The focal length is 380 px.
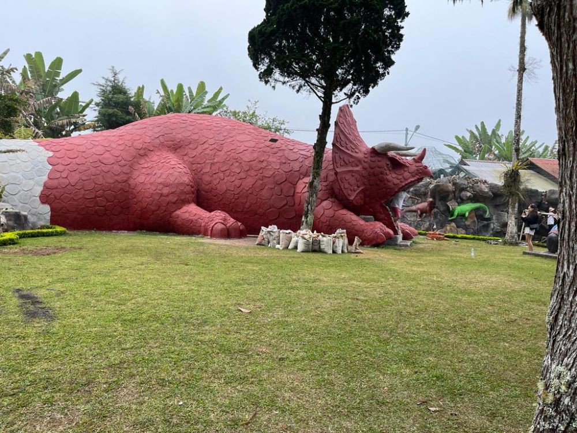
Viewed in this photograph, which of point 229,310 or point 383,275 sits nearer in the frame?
point 229,310

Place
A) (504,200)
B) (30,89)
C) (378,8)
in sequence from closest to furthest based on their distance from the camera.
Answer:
(378,8) → (504,200) → (30,89)

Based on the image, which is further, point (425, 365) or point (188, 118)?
point (188, 118)

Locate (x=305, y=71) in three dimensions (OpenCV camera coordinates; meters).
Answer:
(0.37, -3.15, 8.37)

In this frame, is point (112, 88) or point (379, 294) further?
point (112, 88)

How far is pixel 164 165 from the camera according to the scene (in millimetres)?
8523

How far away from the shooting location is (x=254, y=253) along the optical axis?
6.20 meters

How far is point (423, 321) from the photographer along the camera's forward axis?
320cm

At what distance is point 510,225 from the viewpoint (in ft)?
41.2

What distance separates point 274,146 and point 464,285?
5.78m

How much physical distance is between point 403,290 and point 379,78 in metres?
5.99

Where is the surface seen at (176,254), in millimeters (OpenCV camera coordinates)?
(-1639, 555, 5645)

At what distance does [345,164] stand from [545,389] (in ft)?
24.2

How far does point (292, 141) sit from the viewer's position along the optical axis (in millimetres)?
9758

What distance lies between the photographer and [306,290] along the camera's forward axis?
3.97 metres

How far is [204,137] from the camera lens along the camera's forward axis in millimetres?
9273

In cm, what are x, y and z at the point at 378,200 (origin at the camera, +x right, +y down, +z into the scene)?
(206, -36, 878)

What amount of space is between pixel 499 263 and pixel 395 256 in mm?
1911

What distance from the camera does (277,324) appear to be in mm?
2930

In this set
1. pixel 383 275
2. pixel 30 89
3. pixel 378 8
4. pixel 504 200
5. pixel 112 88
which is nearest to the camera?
pixel 383 275

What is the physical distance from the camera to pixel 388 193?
28.5 ft

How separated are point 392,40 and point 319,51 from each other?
63.4 inches

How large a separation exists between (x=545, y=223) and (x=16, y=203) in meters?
15.9
